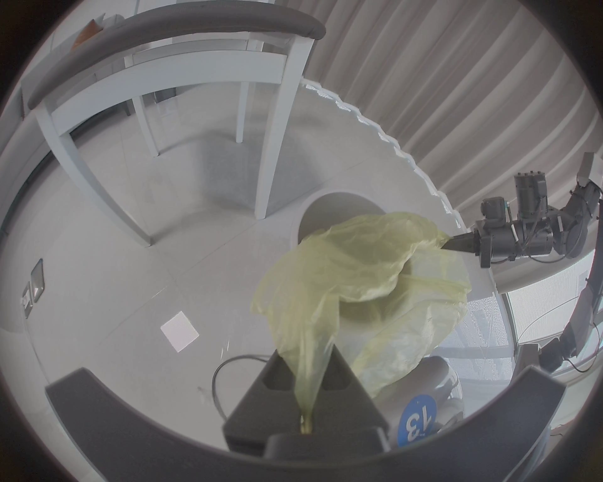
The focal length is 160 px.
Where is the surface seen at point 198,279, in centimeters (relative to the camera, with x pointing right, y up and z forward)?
(-25.9, -9.6, 35.9)

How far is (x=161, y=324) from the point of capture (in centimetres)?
28.6

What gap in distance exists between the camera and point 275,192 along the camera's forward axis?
1.746 ft

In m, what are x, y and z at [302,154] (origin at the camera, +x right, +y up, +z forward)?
(0.000, 0.378, 0.654)

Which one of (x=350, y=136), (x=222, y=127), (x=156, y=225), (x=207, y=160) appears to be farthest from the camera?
(x=350, y=136)

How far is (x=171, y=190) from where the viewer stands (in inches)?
16.51

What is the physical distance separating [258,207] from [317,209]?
0.714 ft

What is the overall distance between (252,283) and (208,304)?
0.121 m

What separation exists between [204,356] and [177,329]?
3.46 inches

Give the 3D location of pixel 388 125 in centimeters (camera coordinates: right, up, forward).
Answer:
(66.7, 90.4, 100.2)

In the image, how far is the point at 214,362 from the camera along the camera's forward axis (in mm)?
294

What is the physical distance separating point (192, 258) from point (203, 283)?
0.074 metres

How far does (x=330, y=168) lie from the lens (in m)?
0.671

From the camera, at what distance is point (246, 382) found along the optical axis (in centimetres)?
29.5

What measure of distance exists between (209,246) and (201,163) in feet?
1.062

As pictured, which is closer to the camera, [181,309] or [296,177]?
[181,309]

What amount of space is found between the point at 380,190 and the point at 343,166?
0.218 meters

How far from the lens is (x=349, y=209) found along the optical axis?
29.9 centimetres

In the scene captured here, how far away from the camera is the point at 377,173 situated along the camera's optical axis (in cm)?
78.5

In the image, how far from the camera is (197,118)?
0.575 meters

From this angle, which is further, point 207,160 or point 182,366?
point 207,160

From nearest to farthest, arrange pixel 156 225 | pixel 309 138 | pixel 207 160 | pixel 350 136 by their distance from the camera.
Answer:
pixel 156 225
pixel 207 160
pixel 309 138
pixel 350 136

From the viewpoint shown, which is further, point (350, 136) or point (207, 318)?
point (350, 136)
